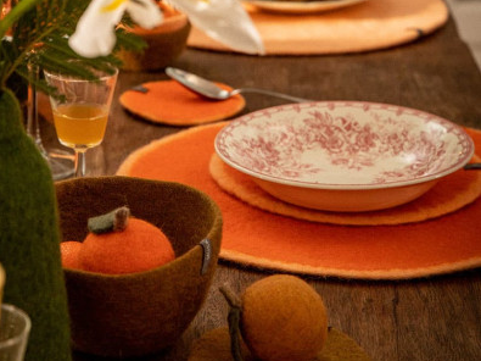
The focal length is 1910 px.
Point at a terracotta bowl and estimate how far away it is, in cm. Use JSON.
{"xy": [145, 292], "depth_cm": 139.2}
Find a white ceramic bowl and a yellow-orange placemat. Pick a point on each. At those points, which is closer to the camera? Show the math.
White ceramic bowl: at (344, 154), depth ≈ 184.7 cm
Yellow-orange placemat: at (348, 23), depth ≈ 244.3 cm
Comparison: 184.7 < 244.3
Answer: white ceramic bowl
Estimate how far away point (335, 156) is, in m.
1.842
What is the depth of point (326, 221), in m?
1.689
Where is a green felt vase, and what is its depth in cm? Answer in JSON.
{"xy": [3, 222], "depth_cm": 128.2}
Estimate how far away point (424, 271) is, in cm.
157.8
